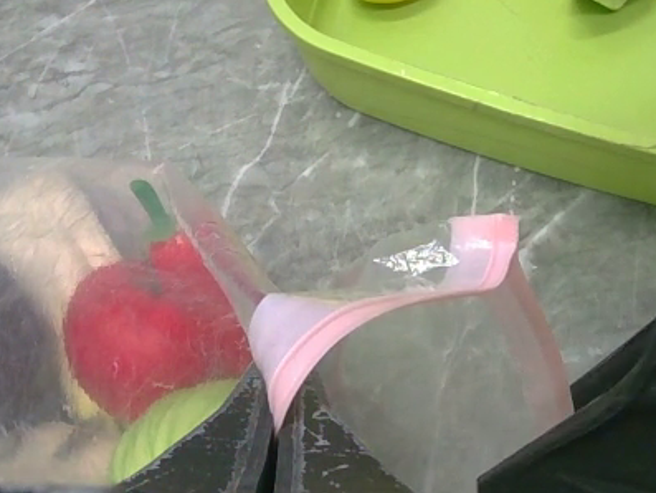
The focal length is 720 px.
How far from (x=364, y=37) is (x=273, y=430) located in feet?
1.298

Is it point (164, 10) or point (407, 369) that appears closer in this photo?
point (407, 369)

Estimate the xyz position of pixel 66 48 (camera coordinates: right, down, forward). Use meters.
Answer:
(-0.169, -0.128, 0.466)

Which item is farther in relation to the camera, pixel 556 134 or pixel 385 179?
pixel 385 179

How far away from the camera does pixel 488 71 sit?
1.478ft

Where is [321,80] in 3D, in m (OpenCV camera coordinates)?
(-0.004, -0.093, 0.410)

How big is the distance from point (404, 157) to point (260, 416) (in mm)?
337

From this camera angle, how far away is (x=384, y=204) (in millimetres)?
415

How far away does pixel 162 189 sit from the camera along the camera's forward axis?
0.406m

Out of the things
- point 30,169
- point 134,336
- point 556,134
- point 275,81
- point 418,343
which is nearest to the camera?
point 134,336

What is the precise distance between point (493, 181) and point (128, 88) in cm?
23.3

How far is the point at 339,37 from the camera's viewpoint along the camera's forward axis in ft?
1.510

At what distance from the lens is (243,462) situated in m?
0.087

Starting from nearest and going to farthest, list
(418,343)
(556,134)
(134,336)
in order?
(134,336)
(556,134)
(418,343)

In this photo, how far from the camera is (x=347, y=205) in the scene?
1.361 ft

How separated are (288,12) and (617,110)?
20.9 cm

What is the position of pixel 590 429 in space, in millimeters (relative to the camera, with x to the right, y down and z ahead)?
(73, 51, 195)

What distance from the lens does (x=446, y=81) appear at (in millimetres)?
352

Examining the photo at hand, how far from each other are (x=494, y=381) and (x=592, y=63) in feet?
0.710

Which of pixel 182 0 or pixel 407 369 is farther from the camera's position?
pixel 182 0

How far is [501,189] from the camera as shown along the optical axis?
41.8 centimetres

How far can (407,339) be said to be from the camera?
0.379 meters

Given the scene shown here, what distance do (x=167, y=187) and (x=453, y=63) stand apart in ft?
0.633
